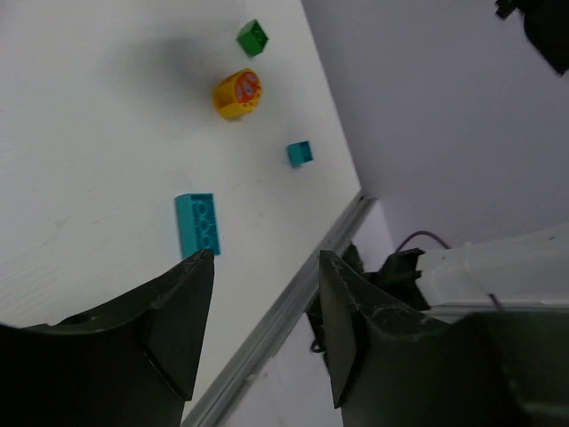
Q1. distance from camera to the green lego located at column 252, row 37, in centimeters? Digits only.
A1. 44.6

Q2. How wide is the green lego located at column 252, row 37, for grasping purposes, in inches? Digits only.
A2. 1.4

